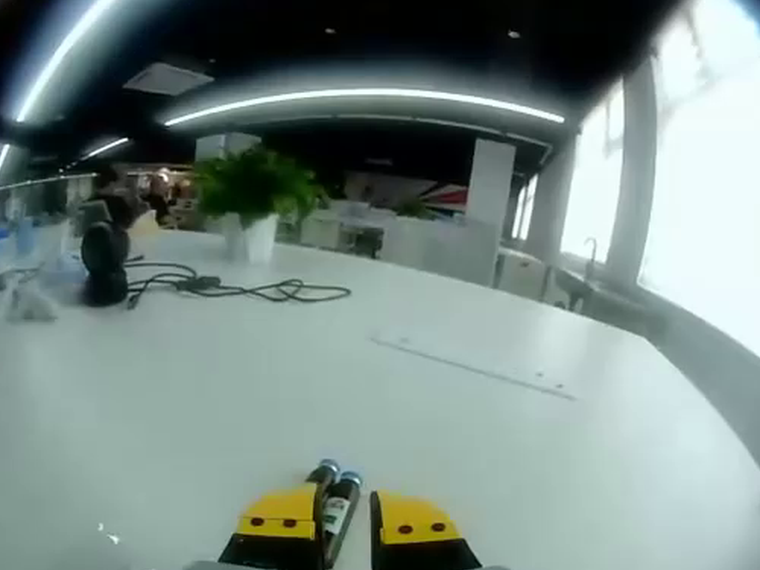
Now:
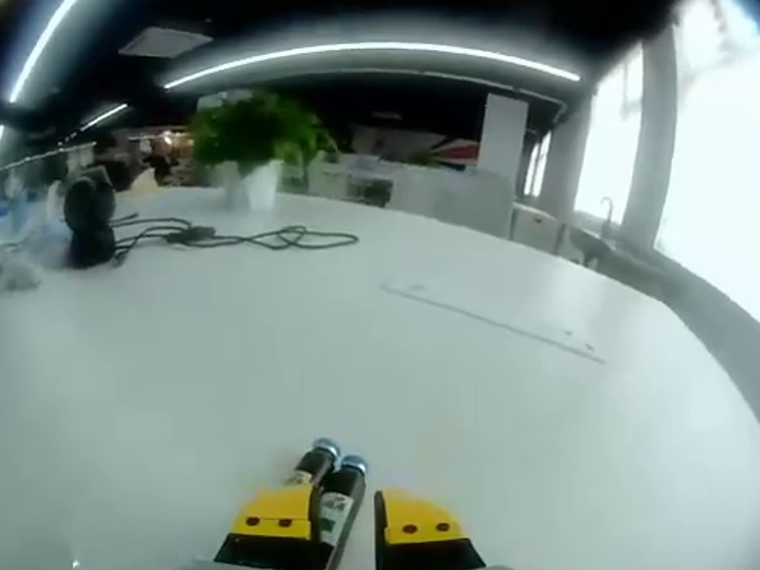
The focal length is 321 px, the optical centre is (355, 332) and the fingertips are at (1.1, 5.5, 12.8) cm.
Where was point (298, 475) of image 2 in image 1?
[307, 484]
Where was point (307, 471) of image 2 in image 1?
[314, 481]
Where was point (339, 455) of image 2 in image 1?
[339, 471]
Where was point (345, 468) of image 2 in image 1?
[343, 481]
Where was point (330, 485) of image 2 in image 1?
[334, 492]
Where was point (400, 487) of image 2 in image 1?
[394, 490]
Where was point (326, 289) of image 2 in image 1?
[323, 340]
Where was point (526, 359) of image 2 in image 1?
[511, 403]
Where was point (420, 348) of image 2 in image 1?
[407, 392]
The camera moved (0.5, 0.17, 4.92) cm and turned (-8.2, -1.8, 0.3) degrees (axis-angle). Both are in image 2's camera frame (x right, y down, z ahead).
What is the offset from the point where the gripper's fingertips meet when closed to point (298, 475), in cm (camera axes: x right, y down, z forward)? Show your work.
In image 1: (307, 484)
Lens distortion: too large to triangulate
Estimated depth ~ 13.6 cm
Right of the camera ~ -2.6 cm
Down from the camera ~ 6.5 cm
From the fingertips = (right, down, depth) - fingertips = (-2.6, 6.5, 13.6) - (1.1, 5.5, 12.8) = (-3.7, 1.0, 0.8) cm
Between the fingers? maybe
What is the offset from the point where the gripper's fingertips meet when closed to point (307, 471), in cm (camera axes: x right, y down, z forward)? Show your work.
In image 1: (314, 481)
Lens distortion: too large to triangulate
Estimated depth ~ 13.9 cm
Right of the camera ~ -2.2 cm
Down from the camera ~ 6.5 cm
From the fingertips = (right, down, depth) - fingertips = (-2.2, 6.5, 13.9) - (1.1, 5.5, 12.8) = (-3.3, 1.0, 1.1) cm
Between the fingers? maybe
